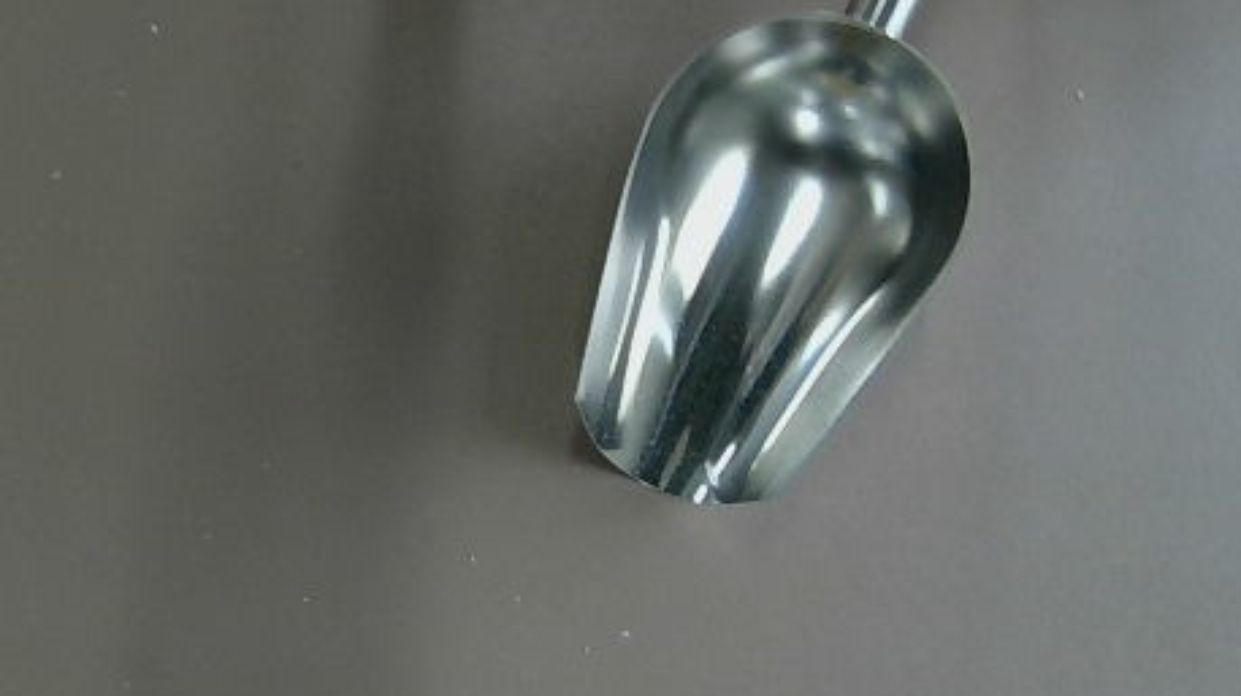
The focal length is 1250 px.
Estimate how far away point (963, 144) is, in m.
0.359
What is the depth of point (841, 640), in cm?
39.3
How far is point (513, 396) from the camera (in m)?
0.399
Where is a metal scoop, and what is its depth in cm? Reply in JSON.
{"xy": [795, 199], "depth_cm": 37.8}
